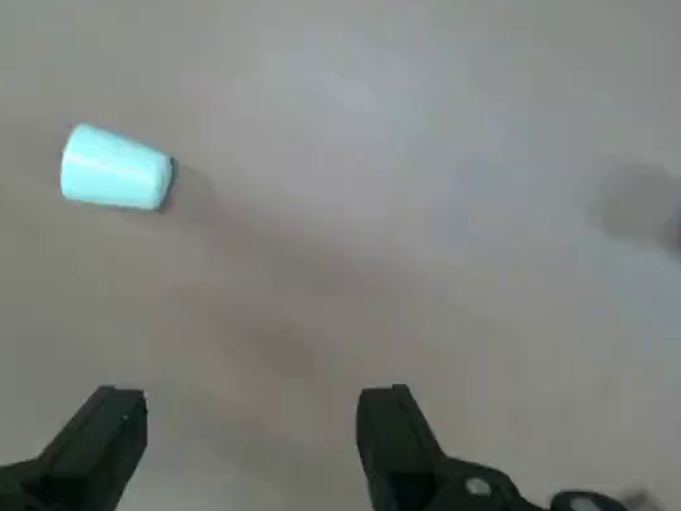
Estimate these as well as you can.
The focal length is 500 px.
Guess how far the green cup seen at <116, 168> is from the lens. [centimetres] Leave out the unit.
45.4
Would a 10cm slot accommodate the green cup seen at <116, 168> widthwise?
yes
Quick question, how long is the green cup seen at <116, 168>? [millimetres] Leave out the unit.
104
